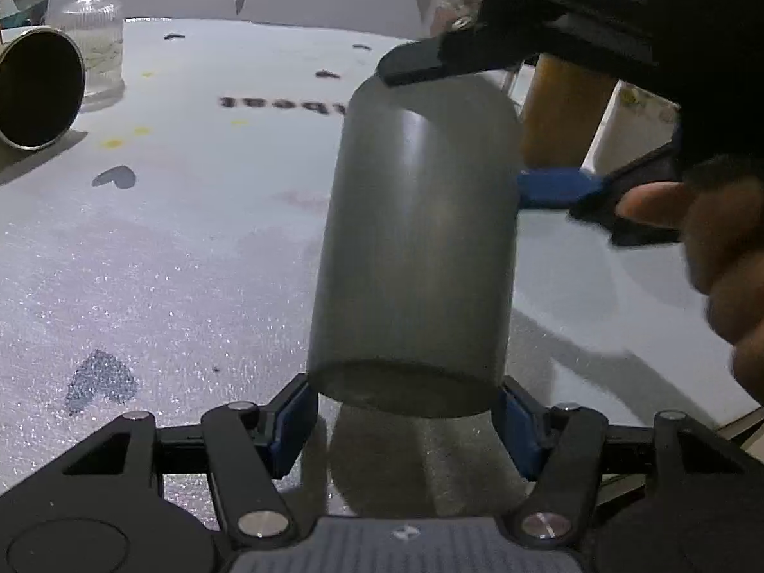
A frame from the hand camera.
Looking at the image, the tall brown tumbler is positioned relative to the grey cup in this vertical direction: up.
Pushing the grey cup to the tall brown tumbler moves it, in depth from the camera, farther
Carrying the grey cup to the tall brown tumbler means a horizontal move to the right in the frame.
